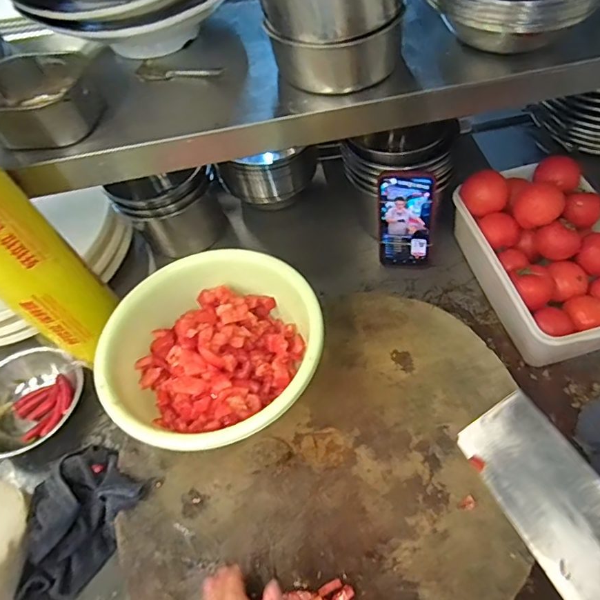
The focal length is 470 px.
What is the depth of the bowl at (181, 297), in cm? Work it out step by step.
Opposite edges: (96, 350), (322, 350)
Physical span ≈ 25.6 cm
Span in pixels = 322 - 96 = 226 px
Depth = focal length * physical span / span in pixels = 470 * 25.6 / 226 = 53.2 cm
